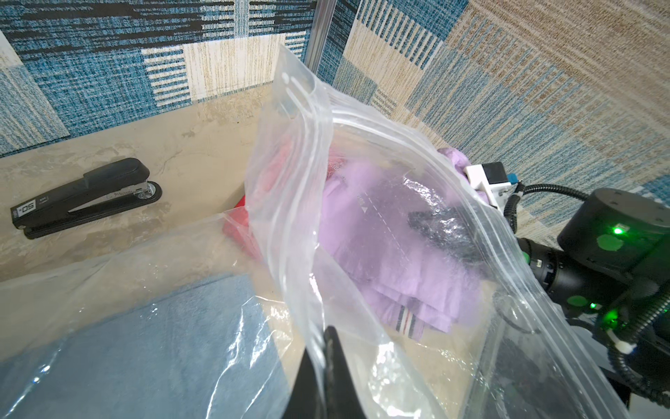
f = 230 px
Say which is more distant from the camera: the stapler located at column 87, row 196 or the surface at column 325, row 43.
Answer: the surface at column 325, row 43
